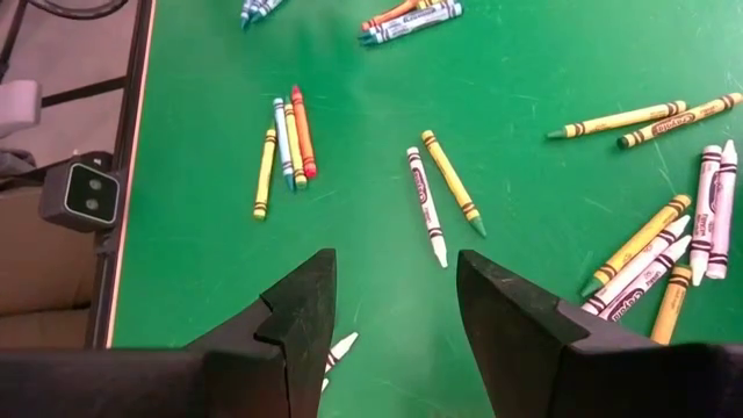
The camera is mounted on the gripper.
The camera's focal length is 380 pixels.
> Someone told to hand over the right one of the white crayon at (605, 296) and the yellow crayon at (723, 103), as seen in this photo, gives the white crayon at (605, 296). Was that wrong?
yes
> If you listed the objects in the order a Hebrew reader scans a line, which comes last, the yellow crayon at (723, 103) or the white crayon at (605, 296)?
the white crayon
